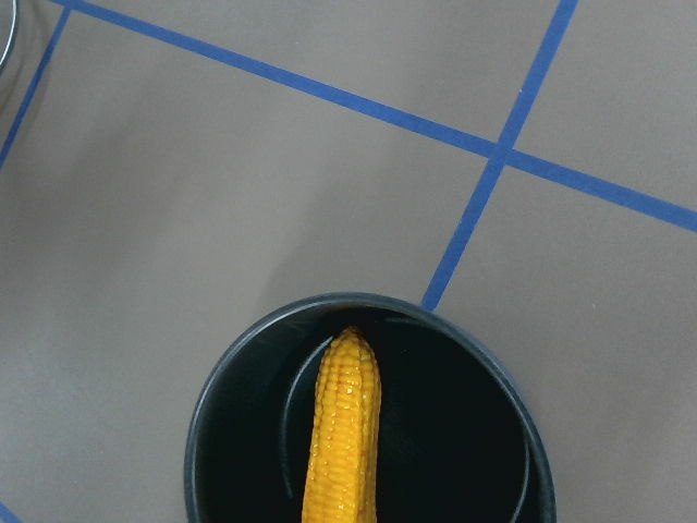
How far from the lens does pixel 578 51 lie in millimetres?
292

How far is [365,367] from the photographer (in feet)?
0.908

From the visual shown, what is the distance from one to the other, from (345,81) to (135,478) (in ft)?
1.050

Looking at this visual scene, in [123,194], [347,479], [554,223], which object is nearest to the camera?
[347,479]

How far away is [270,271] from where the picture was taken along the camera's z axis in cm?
34.5

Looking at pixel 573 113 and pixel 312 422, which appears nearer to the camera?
pixel 573 113

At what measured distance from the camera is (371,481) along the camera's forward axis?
0.265 metres

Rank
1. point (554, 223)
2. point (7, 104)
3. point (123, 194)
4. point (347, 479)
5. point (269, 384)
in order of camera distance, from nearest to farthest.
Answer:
point (347, 479) → point (554, 223) → point (269, 384) → point (123, 194) → point (7, 104)

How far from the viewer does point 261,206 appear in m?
0.353

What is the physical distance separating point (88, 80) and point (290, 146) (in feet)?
0.678

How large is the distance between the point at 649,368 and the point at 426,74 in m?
0.215

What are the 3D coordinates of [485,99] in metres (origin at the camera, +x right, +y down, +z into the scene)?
(0.083, -0.098, 0.308)

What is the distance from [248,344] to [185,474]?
2.84 inches

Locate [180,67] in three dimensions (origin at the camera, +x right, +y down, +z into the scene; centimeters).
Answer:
(-13.2, -15.0, 39.2)

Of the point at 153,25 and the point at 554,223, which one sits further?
the point at 153,25

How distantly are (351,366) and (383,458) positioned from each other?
0.068m

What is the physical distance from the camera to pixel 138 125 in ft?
1.310

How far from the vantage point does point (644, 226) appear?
0.271m

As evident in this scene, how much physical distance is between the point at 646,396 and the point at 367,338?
0.503ft

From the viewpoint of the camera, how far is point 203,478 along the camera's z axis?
25.7cm

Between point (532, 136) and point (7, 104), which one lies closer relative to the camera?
point (532, 136)

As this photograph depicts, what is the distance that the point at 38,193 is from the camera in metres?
0.429

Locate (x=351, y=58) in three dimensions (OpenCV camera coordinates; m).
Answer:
(0.002, -0.137, 0.342)
